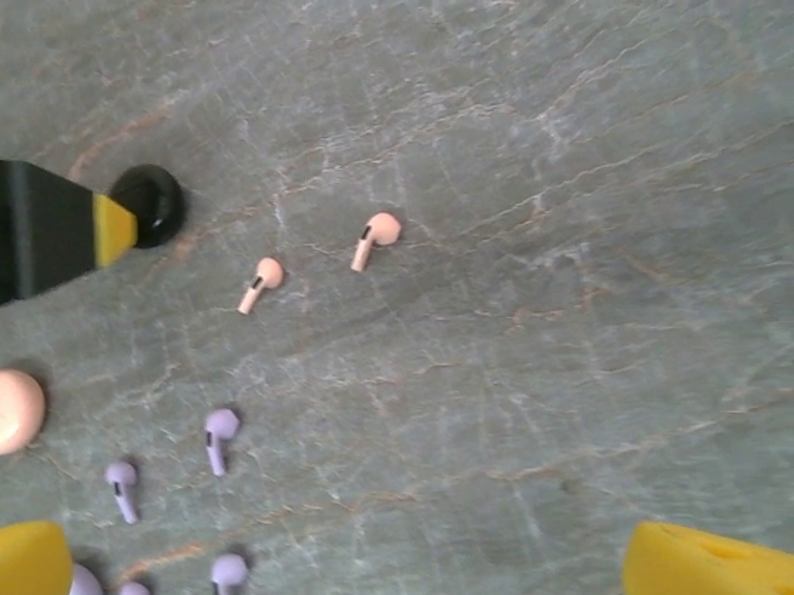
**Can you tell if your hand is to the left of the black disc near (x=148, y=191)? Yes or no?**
No.

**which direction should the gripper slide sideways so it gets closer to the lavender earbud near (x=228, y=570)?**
Left.

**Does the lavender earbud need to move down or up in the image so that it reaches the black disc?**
Up.

